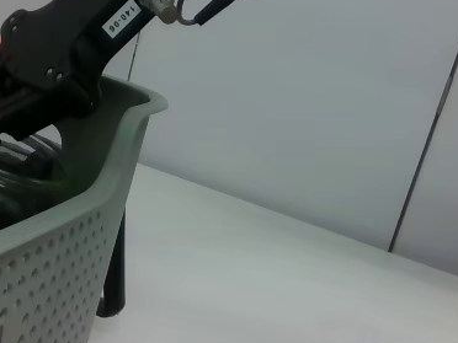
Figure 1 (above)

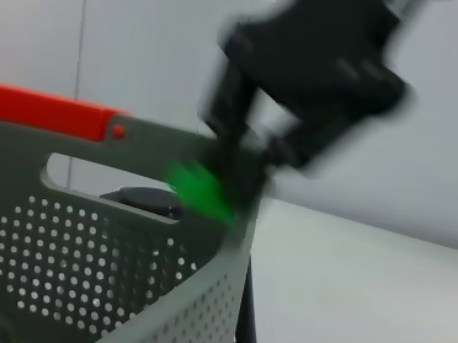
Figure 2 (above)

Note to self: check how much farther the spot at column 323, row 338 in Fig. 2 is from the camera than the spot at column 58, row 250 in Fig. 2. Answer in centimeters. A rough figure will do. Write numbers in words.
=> Twelve centimetres.
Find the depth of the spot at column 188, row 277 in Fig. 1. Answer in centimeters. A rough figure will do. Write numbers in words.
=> Sixty-seven centimetres.
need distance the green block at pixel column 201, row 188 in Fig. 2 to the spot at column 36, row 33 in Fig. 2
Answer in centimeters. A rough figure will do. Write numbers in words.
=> Twenty-seven centimetres.
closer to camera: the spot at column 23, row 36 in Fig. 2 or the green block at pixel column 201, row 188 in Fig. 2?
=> The green block at pixel column 201, row 188 in Fig. 2.
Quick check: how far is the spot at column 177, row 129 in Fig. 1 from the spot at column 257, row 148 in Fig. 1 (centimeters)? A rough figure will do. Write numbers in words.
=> Eleven centimetres.
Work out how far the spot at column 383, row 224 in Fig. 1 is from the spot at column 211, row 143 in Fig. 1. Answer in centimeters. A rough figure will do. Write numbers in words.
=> Twenty-four centimetres.
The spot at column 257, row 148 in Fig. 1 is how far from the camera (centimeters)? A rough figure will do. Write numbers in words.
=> Ninety-six centimetres.
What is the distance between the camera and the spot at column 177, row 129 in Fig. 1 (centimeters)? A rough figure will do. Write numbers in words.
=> Ninety-nine centimetres.
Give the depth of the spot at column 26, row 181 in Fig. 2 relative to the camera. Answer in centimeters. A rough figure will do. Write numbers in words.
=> Fifty-two centimetres.
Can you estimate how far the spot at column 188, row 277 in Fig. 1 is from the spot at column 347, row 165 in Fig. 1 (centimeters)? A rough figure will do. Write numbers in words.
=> Thirty-three centimetres.
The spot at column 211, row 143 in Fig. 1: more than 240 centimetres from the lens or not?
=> No.
